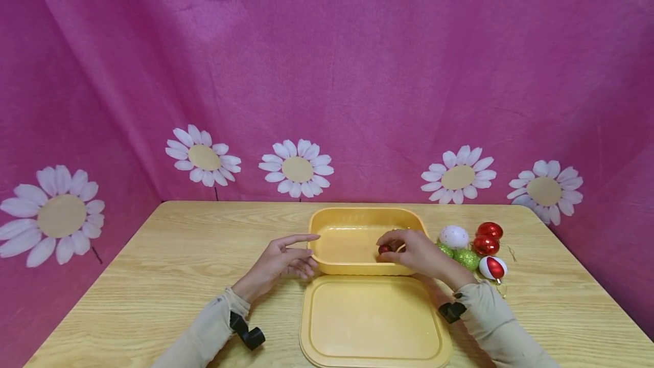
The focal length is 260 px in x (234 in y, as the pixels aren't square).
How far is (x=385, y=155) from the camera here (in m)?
0.604

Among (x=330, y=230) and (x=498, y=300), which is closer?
(x=498, y=300)

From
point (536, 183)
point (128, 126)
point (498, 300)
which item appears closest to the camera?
point (498, 300)

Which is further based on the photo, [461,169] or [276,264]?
[461,169]

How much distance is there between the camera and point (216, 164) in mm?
636

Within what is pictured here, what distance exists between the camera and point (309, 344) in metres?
0.412

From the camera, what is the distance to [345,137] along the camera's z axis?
581mm

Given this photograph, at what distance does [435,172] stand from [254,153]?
43.4cm

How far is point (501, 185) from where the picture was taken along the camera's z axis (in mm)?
645

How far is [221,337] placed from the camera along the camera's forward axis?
369 millimetres

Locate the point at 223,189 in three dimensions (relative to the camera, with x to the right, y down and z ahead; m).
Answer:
(-0.268, 0.015, 0.686)

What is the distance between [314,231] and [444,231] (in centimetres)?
28.4

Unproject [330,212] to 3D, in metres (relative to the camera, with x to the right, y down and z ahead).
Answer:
(0.018, 0.073, 0.588)

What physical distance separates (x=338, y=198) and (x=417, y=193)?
8.11 inches

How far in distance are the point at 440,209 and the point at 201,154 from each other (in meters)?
0.623

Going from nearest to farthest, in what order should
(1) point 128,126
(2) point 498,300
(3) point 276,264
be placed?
(2) point 498,300 < (3) point 276,264 < (1) point 128,126

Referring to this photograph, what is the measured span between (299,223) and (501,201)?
1.756ft

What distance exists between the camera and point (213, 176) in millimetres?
660

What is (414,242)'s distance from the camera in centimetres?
44.1

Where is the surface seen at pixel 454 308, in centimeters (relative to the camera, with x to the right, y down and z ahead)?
(20.2, 21.2, 39.4)

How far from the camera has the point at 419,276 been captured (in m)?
0.507

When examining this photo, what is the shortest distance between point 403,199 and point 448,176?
0.427 feet

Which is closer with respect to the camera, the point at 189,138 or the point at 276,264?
the point at 276,264
